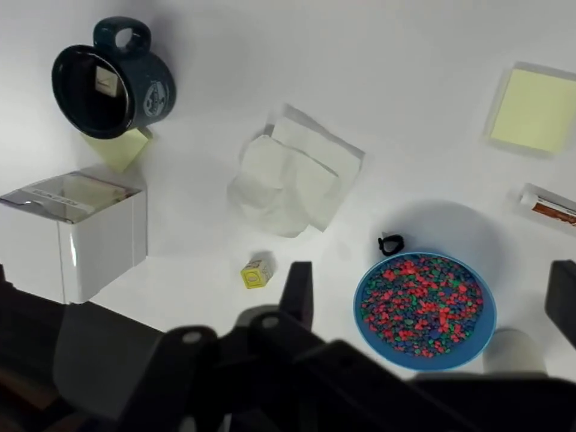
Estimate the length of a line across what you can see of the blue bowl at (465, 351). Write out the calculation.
True size: about 18.0 cm
Opposite edges: (354, 310), (495, 310)
Size in the image = 495 - 354 = 141 px
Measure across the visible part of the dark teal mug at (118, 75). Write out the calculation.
True size: about 12.6 cm
Opposite edges: (59, 104), (158, 57)
Size in the image = sqrt((158 - 59)^2 + (104 - 57)^2) = 110 px
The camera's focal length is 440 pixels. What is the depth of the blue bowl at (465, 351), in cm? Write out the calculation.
Depth = focal length * true size / size in the image = 440 * 18.0 / 141 = 56.2 cm
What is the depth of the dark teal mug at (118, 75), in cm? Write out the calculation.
Depth = focal length * true size / size in the image = 440 * 12.6 / 110 = 50.4 cm
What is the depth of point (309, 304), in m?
0.139
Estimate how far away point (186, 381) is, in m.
0.092
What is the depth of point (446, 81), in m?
0.501
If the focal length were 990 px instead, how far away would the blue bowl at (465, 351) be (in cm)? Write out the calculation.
Depth = focal length * true size / size in the image = 990 * 18.0 / 141 = 126.4 cm
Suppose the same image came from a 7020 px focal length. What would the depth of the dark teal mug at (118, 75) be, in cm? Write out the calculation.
Depth = focal length * true size / size in the image = 7020 * 12.6 / 110 = 804.1 cm
